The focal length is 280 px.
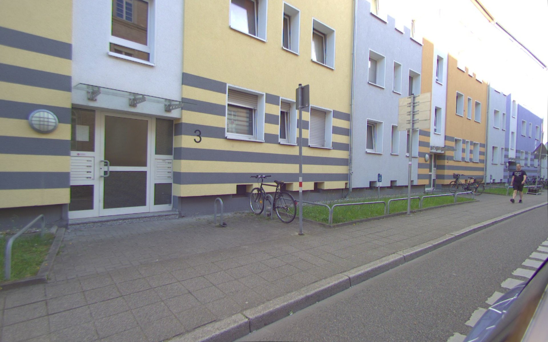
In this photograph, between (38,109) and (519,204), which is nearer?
(38,109)

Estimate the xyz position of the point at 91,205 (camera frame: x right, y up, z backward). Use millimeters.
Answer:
(-3646, -738, -5778)

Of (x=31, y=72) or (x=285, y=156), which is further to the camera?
(x=285, y=156)

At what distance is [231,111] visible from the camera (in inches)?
313

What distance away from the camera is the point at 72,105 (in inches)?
217

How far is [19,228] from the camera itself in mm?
4769

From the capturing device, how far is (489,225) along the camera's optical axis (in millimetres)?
7777

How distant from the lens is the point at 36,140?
481 cm

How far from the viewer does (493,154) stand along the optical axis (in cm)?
2158

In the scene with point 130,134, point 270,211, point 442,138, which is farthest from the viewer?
point 442,138

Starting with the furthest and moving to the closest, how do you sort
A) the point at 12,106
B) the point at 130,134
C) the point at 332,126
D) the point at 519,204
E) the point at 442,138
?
the point at 442,138
the point at 519,204
the point at 332,126
the point at 130,134
the point at 12,106

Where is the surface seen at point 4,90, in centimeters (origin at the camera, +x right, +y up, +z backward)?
(-425, 120, -454)

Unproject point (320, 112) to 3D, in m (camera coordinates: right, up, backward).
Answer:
(1.83, 1.94, -10.23)

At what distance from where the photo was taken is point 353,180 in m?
11.1

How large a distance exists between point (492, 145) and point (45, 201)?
2652cm

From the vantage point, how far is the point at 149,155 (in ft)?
21.2

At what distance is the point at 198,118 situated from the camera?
6770 mm

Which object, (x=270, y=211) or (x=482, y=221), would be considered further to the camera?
(x=482, y=221)

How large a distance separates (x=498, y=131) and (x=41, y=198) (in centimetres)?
2791

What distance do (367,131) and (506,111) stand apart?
767 inches

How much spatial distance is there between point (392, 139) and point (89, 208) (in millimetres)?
11710

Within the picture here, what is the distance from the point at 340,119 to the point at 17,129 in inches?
356

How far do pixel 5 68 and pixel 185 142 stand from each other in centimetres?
321
